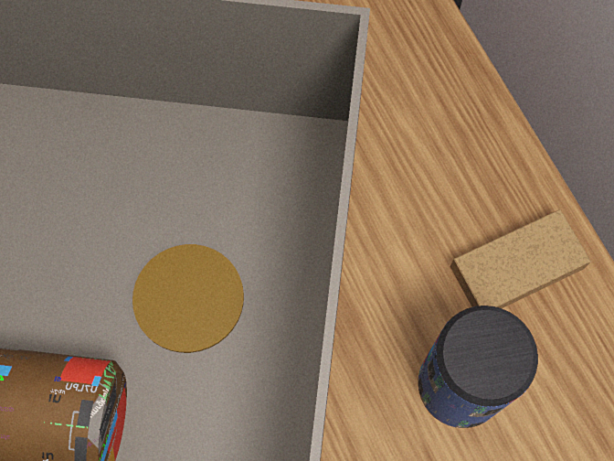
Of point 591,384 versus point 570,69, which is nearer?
point 591,384

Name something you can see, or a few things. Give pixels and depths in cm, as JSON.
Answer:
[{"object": "box", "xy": [520, 262], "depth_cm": 73.4}, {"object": "coaster", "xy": [188, 298], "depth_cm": 74.3}, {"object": "can", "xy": [477, 366], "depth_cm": 60.9}, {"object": "jar", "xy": [20, 406], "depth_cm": 63.5}]

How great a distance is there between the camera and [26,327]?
0.741 metres

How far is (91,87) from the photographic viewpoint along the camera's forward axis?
2.600 ft

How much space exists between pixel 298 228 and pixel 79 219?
0.574ft

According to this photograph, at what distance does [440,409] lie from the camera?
2.218ft

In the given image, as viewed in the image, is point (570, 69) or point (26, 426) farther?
point (570, 69)

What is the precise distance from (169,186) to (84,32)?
141 mm

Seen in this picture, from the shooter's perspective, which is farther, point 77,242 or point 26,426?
point 77,242

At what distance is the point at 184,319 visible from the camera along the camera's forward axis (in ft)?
2.421

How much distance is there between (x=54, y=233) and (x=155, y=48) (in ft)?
0.561

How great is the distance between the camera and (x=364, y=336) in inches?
29.12

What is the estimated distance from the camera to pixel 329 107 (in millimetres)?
774

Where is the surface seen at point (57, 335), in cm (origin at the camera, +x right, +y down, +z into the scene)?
(-19.2, 8.0, 73.9)

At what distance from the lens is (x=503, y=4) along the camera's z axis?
1.213 m

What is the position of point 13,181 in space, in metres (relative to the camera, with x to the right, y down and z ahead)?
(-0.238, -0.040, 0.779)

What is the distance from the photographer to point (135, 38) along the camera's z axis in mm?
705

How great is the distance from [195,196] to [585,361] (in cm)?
33.3
